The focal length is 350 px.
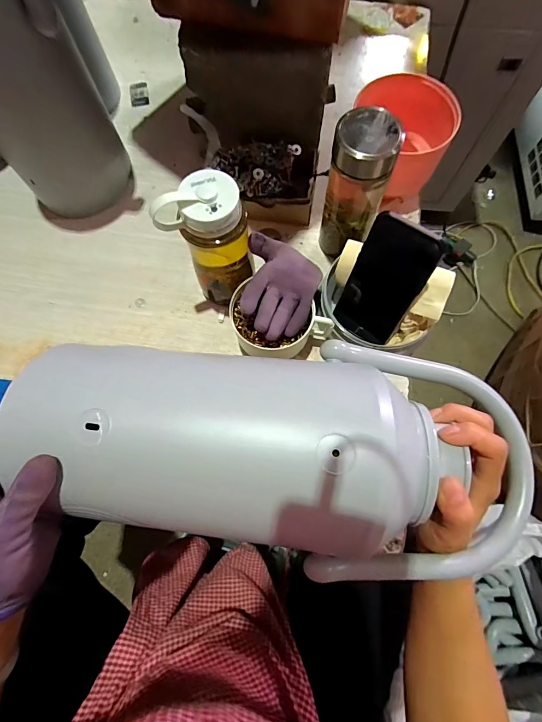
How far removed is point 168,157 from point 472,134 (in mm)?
868

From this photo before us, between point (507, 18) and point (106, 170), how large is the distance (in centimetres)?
85.8

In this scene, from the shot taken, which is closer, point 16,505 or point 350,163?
point 16,505

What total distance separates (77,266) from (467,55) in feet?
3.062

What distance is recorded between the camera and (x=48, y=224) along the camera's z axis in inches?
22.67

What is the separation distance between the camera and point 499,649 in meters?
0.733

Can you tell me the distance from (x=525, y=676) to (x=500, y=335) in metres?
0.934

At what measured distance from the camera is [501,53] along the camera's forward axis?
2.578ft

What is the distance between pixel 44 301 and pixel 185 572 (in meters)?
0.510

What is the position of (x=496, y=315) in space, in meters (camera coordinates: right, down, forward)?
(0.803, -0.161, 1.256)

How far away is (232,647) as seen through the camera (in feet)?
1.538

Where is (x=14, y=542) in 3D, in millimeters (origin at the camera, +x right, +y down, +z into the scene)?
(-176, 124, 242)

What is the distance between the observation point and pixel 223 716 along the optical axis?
26.1cm

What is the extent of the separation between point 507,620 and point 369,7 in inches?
50.15

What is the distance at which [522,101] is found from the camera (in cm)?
89.4

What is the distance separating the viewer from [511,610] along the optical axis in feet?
2.449

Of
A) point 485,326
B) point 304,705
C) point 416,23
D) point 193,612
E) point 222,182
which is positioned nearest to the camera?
point 222,182

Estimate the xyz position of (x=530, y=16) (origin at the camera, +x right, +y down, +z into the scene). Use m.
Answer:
(0.529, -0.702, 0.719)

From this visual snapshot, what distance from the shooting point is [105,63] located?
600 millimetres

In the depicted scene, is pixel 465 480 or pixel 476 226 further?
pixel 476 226

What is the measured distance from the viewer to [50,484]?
0.814 feet

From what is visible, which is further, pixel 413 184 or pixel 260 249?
pixel 413 184

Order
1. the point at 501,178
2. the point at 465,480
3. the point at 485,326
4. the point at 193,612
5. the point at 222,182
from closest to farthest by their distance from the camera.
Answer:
the point at 465,480 < the point at 222,182 < the point at 193,612 < the point at 485,326 < the point at 501,178
